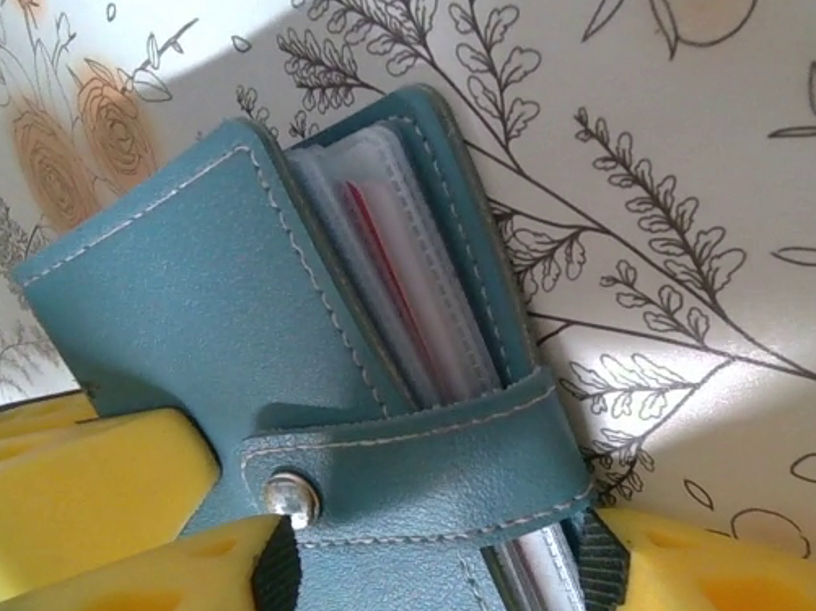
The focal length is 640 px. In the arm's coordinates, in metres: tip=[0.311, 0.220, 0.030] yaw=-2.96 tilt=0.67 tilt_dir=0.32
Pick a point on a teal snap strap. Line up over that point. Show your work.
Teal snap strap: at (429, 463)
Going straight down, the gripper lands at: (441, 540)
Gap right in the picture ≈ -0.001 m
Gap up in the picture ≈ 0.015 m
Picture right, in the arm's axes = (cos(yaw), sin(yaw)) = (cos(-2.96), sin(-2.96)) = (-0.984, -0.181)
Picture up, in the arm's axes = (-sin(yaw), cos(yaw)) = (0.181, -0.984)
Move = gap right * picture right + gap up * picture up = -0.001 * (-0.984, -0.181) + 0.015 * (0.181, -0.984) = (0.004, -0.015) m
Goal = tip + move = (0.311, 0.220) + (0.004, -0.015) = (0.315, 0.205) m
Distance to move = sqrt(0.004^2 + (-0.015)^2) = 0.016 m
Lined up already (within 0.02 m)? 0.016 < 0.02, so yes
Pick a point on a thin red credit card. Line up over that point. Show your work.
Thin red credit card: at (393, 290)
Going straight down, the gripper lands at: (441, 540)
Gap right in the picture ≈ -0.012 m
Gap up in the picture ≈ 0.036 m
Picture right, in the arm's axes = (cos(yaw), sin(yaw)) = (cos(-2.96), sin(-2.96)) = (-0.984, -0.181)
Picture up, in the arm's axes = (-sin(yaw), cos(yaw)) = (0.181, -0.984)
Move = gap right * picture right + gap up * picture up = -0.012 * (-0.984, -0.181) + 0.036 * (0.181, -0.984) = (0.018, -0.033) m
Goal = tip + move = (0.311, 0.220) + (0.018, -0.033) = (0.329, 0.187) m
Distance to move = sqrt(0.018^2 + (-0.033)^2) = 0.038 m
Lined up already (within 0.02 m)? 0.038 >= 0.02, so no
